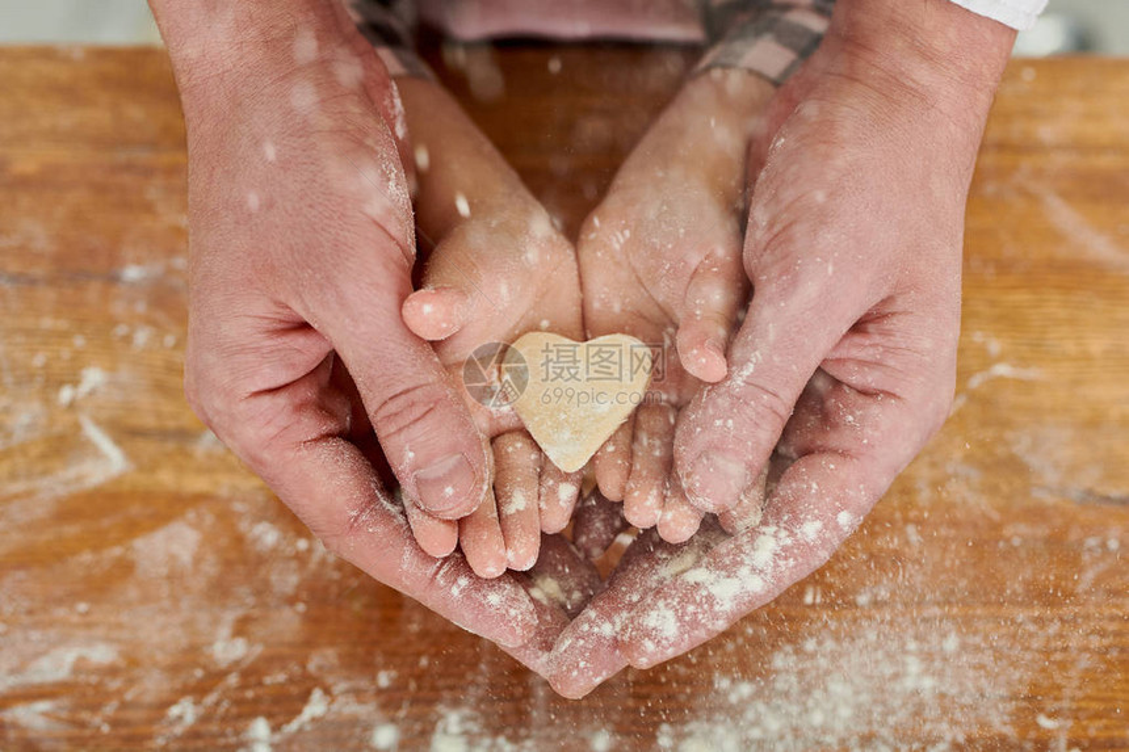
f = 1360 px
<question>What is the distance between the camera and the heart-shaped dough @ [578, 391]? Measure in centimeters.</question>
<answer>40.0 cm.</answer>
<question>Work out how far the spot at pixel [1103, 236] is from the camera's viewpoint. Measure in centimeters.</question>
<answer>47.1 cm.</answer>
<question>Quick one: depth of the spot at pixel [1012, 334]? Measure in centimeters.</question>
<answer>45.3 cm.</answer>
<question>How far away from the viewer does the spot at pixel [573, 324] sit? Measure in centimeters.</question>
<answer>42.6 cm.</answer>
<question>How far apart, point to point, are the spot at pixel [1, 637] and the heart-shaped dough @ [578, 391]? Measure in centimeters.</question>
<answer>19.5 cm.</answer>
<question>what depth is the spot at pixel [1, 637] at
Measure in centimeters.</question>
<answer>42.3 cm.</answer>
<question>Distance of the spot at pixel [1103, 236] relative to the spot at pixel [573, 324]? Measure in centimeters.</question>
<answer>19.1 cm.</answer>
